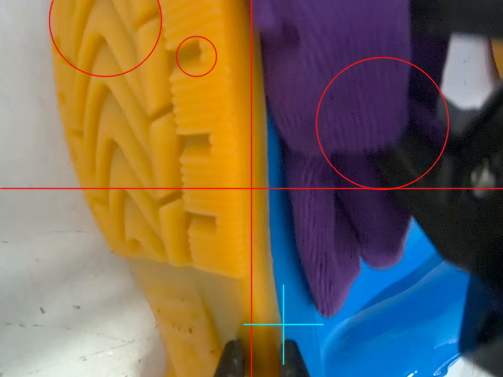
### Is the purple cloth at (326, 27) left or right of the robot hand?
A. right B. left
A. right

